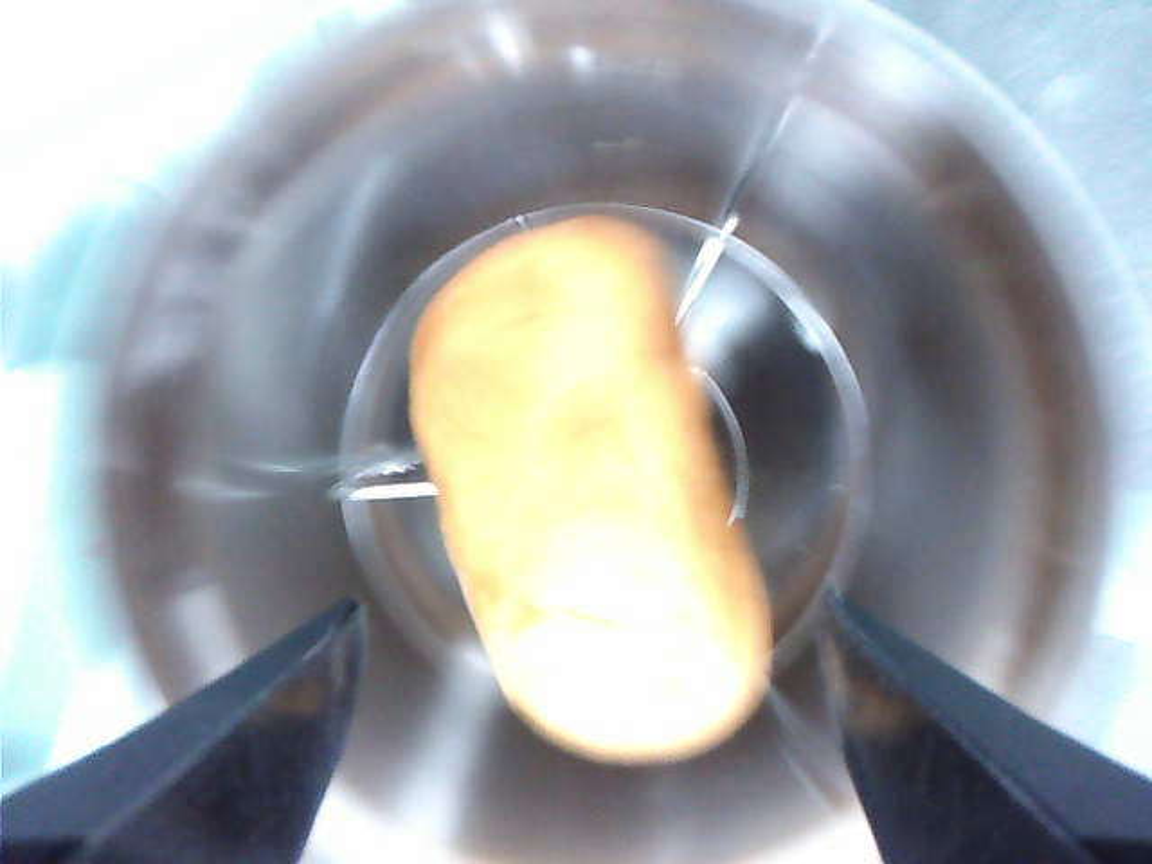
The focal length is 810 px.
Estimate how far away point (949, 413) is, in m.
0.192
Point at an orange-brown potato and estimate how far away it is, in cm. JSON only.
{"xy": [580, 483], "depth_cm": 12.5}
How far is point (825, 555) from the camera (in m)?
0.205
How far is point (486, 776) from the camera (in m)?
0.179
